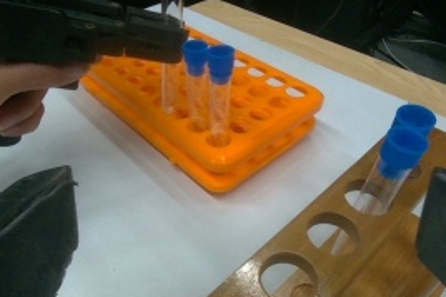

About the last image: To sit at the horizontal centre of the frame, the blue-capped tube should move left.
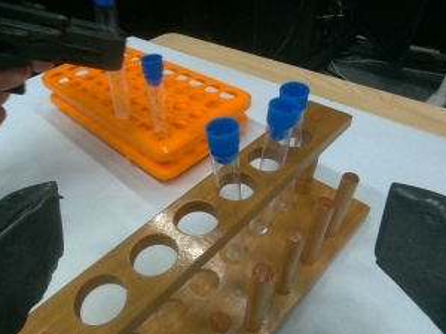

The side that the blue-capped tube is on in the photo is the left.
